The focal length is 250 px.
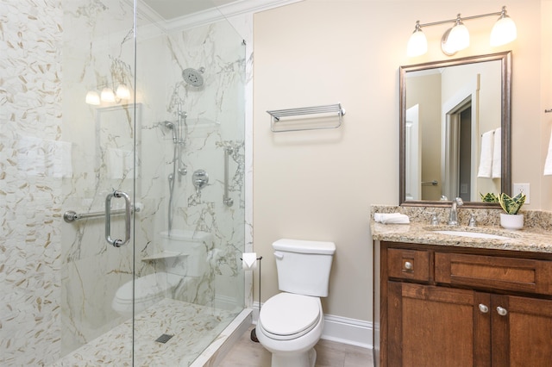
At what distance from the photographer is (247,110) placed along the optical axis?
7.05 ft

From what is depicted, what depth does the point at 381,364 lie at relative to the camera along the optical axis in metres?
1.28

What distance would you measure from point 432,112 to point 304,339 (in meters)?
1.62

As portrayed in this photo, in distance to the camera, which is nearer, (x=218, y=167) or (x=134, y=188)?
(x=134, y=188)

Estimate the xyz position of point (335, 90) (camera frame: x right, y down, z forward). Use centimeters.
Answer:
(45, -70, 191)

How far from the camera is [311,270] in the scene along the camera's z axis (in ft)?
5.75

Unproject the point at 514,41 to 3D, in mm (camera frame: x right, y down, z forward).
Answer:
(1458, -868, 1549)

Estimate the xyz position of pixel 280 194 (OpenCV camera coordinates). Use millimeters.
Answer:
(38, 87, 2053)

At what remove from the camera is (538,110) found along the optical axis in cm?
151

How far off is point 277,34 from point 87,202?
1.85 meters

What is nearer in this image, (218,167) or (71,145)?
(71,145)

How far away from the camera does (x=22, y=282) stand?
4.60 ft

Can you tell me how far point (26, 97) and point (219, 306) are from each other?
70.3 inches

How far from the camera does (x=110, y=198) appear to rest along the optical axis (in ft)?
5.29

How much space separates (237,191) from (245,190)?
0.23 feet

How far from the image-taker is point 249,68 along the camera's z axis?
2.14m

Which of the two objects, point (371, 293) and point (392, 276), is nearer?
point (392, 276)

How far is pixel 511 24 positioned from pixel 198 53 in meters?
1.99

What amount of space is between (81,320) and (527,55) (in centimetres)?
319

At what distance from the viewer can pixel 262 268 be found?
2.11 metres

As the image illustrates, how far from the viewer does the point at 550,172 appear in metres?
1.35
